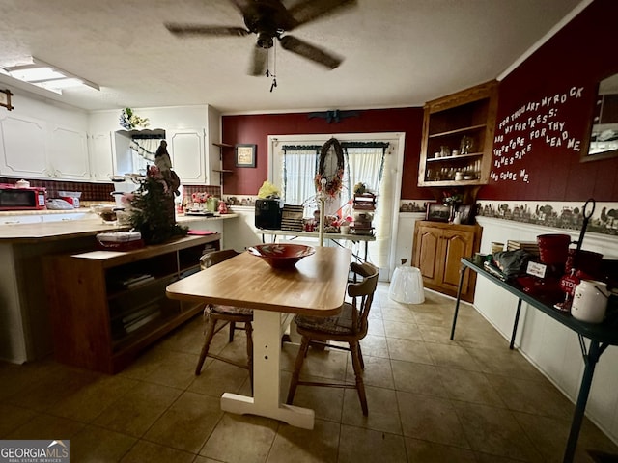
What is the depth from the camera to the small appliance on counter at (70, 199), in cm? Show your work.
Opposite edges: (57, 194), (81, 194)
Real span parallel to the image plane ≈ 36.2 cm
Span in the image = 81 - 57 = 24 px
Focal length ≈ 250 px
Depth = focal length × real span / span in the image = 250 × 36.2 / 24 = 377.1 cm
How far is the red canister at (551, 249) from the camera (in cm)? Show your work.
Opposite edges: (537, 242), (570, 242)
Real span parallel to the image plane ≈ 16.8 cm
Span in the image = 570 - 537 = 33 px
Depth = focal length × real span / span in the image = 250 × 16.8 / 33 = 127.3 cm
